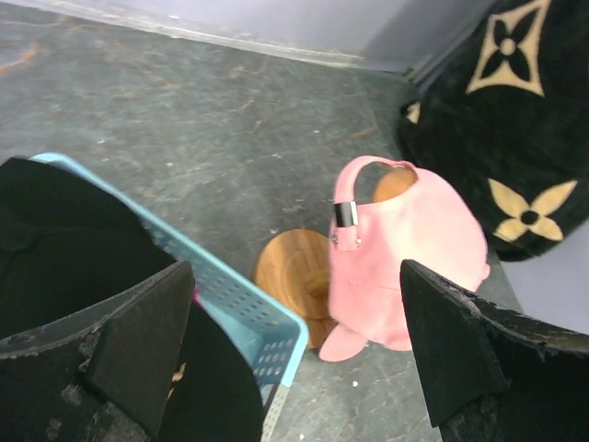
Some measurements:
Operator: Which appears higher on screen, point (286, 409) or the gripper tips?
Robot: the gripper tips
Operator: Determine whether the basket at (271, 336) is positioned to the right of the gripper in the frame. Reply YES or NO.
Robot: NO
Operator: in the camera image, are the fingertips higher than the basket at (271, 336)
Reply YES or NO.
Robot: YES
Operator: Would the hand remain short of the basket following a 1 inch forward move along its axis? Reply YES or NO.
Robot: YES
